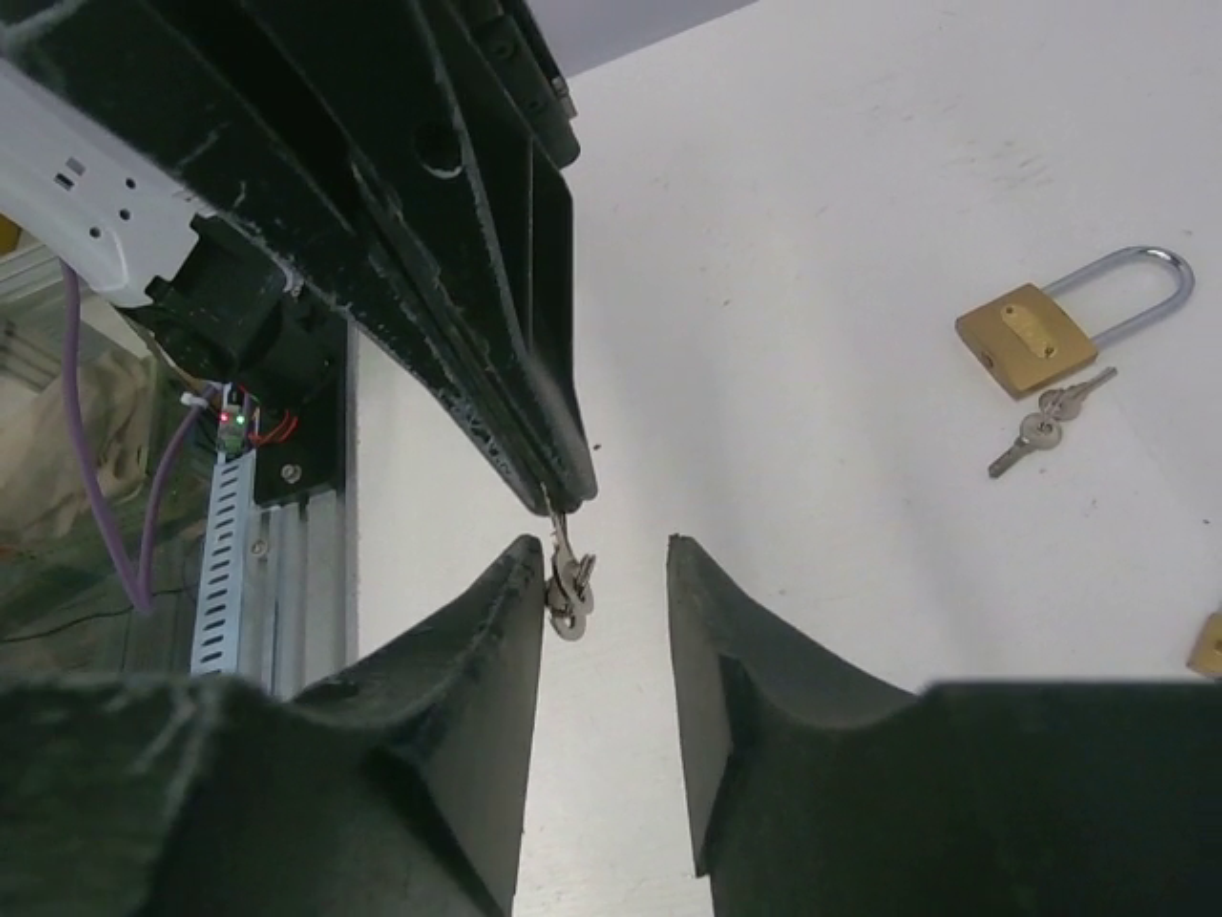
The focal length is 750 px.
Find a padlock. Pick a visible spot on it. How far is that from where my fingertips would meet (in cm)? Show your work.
Where the fingertips would meet: pixel (606, 552), depth ~ 14.9 cm
Padlock: pixel (1024, 339), depth ~ 39.3 cm
Ahead = object depth - fingertip depth = 39.3 - 14.9 = 24.4 cm
Right of the fingertips ~ 22.0 cm
Down from the fingertips ~ -8.4 cm
Distance = sqrt(ahead**2 + right**2 + down**2) = sqrt(24.4**2 + 22.0**2 + (-8.4)**2) = 33.9 cm
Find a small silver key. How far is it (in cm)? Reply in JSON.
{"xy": [1037, 430], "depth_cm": 38.2}
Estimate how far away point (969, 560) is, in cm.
36.7
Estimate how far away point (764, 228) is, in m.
0.50
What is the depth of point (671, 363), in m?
0.47
